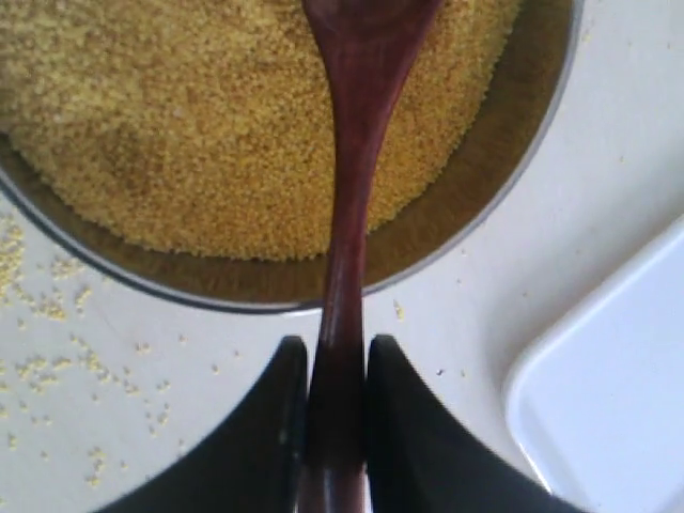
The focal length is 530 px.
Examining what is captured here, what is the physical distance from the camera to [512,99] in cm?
14.5

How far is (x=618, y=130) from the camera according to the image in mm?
229

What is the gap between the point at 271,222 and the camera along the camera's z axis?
14.1 centimetres

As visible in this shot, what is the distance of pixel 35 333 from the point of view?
17.1 cm

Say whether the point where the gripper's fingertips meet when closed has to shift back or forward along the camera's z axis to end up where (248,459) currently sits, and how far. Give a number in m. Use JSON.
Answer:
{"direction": "back", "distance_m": 0.050}

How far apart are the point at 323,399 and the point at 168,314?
0.101 metres

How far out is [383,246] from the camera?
147mm

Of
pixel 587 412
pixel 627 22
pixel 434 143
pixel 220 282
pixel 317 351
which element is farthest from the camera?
pixel 587 412

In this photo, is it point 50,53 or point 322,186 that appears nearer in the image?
point 50,53

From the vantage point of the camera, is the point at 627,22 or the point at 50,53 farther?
the point at 627,22

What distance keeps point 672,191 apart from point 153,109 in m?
0.237

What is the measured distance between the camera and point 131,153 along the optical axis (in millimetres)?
123

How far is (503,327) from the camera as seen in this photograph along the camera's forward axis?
23.6 cm

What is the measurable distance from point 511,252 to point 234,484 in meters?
0.186

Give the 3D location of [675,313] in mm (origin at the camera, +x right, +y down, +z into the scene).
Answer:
(171, 41, 271)

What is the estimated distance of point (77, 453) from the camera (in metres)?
0.186

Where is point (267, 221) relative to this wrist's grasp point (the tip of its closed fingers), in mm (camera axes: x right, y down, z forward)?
(-19, -35, 21)

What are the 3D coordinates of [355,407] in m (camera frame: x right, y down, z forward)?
(0.003, 0.033, 0.101)

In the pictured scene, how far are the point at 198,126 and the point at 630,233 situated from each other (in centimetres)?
20.9

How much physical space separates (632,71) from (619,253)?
8.2 centimetres

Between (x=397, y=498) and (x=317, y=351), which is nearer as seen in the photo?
(x=397, y=498)

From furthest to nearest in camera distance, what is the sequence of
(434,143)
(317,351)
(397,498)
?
(434,143) → (317,351) → (397,498)

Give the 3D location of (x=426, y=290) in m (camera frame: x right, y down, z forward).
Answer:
(0.036, 0.023, 0.218)

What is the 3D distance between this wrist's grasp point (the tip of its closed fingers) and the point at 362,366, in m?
0.018

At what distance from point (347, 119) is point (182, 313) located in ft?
0.354

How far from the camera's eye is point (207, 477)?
2.60 inches

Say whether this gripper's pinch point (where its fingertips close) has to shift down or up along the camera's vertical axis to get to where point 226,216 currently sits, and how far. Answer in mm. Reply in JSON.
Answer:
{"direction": "up", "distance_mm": 36}
